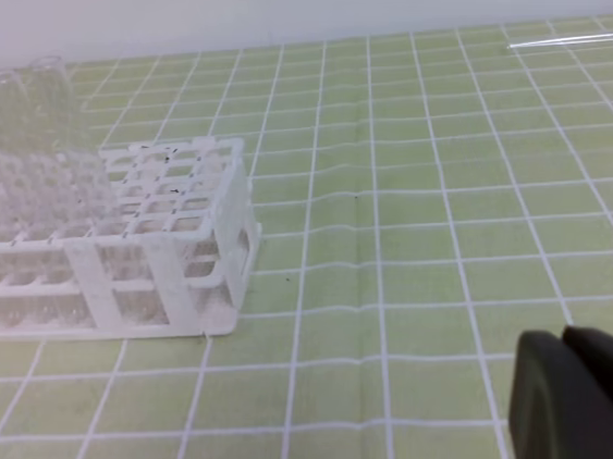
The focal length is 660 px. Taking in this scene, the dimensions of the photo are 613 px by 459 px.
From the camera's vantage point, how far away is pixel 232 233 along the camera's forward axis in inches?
13.88

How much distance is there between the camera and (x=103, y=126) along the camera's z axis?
1.982 feet

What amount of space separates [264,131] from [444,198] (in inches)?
7.28

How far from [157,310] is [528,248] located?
0.211 metres

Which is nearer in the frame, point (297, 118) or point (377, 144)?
point (377, 144)

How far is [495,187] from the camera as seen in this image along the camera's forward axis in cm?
43.7

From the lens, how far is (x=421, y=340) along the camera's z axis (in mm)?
330

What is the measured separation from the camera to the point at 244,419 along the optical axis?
30.3 centimetres

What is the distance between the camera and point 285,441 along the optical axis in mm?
290

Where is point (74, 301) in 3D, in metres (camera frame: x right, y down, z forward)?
(-0.124, 0.039, 0.355)

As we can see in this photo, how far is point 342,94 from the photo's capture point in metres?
0.598

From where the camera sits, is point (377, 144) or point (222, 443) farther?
point (377, 144)

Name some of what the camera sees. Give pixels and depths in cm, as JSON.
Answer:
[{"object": "holder", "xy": [161, 257], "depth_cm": 31.5}]

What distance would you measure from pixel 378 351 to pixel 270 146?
0.813 feet

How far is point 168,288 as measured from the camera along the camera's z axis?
0.329 metres

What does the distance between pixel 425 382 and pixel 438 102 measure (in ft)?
1.020

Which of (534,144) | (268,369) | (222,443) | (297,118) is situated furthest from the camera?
(297,118)

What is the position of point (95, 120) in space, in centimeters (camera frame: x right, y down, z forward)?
(-19.6, -10.1, 61.9)
